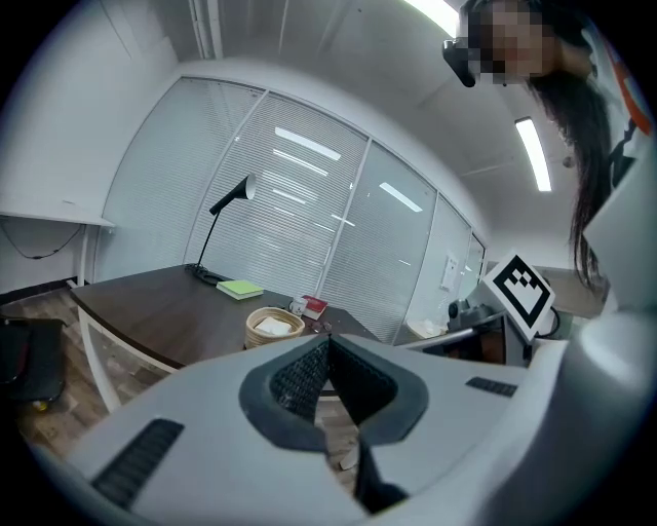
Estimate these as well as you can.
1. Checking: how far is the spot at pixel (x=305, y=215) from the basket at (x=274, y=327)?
about 0.930 meters
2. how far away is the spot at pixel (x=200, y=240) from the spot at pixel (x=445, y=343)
about 1.326 meters
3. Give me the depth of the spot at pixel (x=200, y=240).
about 0.930 meters
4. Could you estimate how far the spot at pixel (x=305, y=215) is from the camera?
about 1.175 meters
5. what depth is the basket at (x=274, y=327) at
about 0.430 meters
